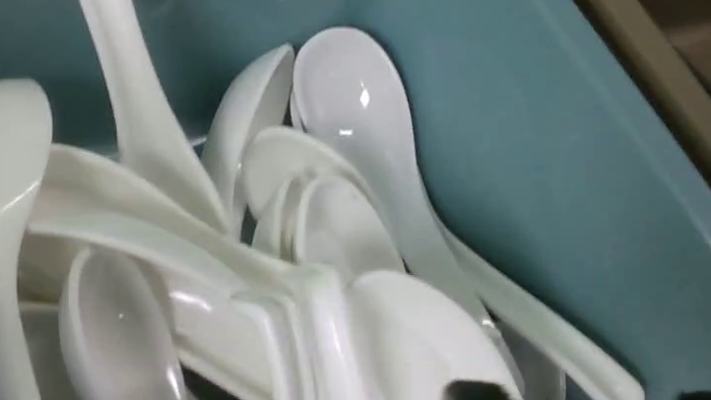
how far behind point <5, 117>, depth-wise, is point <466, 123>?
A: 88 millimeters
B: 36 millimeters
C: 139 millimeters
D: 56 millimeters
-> A: 88 millimeters
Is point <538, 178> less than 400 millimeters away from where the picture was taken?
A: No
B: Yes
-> B: Yes
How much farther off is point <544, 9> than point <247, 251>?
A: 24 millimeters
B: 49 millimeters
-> B: 49 millimeters
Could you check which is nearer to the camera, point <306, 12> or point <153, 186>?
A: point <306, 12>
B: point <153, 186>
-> B: point <153, 186>
